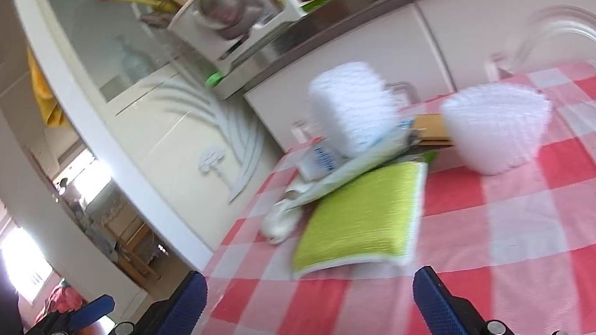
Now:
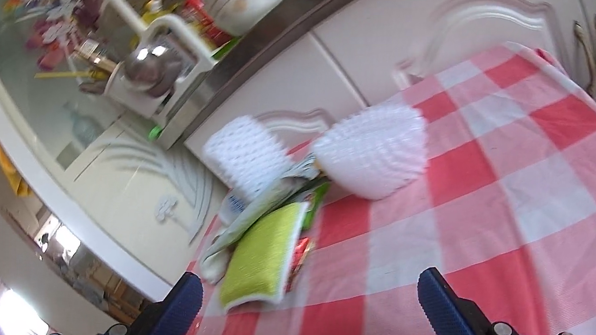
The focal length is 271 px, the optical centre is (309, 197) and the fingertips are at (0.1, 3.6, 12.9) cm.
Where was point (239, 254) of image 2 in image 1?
[332, 210]
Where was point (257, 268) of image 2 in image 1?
[375, 223]
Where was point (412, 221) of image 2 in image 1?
[531, 199]
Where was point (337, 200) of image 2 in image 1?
[443, 170]
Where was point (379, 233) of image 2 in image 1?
[497, 207]
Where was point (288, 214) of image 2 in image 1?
[406, 172]
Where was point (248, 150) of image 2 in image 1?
[363, 97]
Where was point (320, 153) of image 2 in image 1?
[453, 113]
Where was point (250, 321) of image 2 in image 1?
[336, 289]
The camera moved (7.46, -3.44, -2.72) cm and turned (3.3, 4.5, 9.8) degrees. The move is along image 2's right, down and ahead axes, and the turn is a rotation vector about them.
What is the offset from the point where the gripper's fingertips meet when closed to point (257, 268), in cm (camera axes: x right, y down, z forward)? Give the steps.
In image 1: (375, 223)
Lens distortion: small
With the camera's turn undone = (375, 223) rotated by (-3.3, -4.5, -9.8) degrees = (358, 228)
Disparity in x = 358 − 257 = 101 px
Pixels from centre = 358 − 309 = 49 px
Depth = (focal length × move right − pixels from centre × move ahead) / disparity = (271 × 7.46 − 49 × (-2.72)) / 101 = (2021.66 − (-133.28)) / 101 = 2154.94 / 101 = 21.3 cm
Right of the camera ≈ -4.3 cm
Down from the camera ≈ 5.8 cm
Offset = (right, down, depth) − fingertips = (-4.3, 5.8, 21.3) − (0.1, 3.6, 12.9) = (-4.4, 2.2, 8.4) cm
Between the fingers? no
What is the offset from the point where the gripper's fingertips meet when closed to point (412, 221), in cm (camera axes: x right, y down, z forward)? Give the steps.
In image 1: (531, 199)
Lens distortion: too large to triangulate
Depth by eye ≈ 19.1 cm
Right of the camera ≈ 7.6 cm
Down from the camera ≈ 1.8 cm
Offset = (right, down, depth) − fingertips = (7.6, 1.8, 19.1) − (0.1, 3.6, 12.9) = (7.5, -1.8, 6.2) cm
Between the fingers? no
